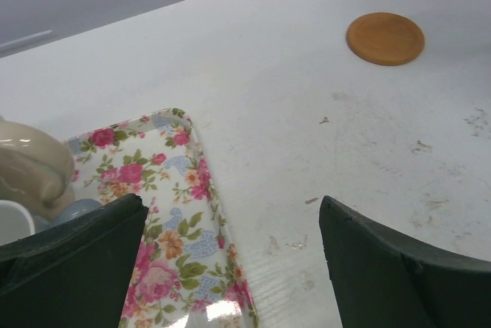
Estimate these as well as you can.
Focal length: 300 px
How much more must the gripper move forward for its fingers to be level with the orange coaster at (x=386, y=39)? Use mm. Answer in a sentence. The axial distance from the jaws to the orange coaster at (x=386, y=39) is 265 mm.
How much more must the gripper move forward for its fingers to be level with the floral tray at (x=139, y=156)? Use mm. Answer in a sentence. The axial distance from the jaws to the floral tray at (x=139, y=156) is 116 mm.
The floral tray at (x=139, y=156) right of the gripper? no
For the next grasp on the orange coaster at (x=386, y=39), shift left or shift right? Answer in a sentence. To center on the orange coaster at (x=386, y=39), the arm must translate right.
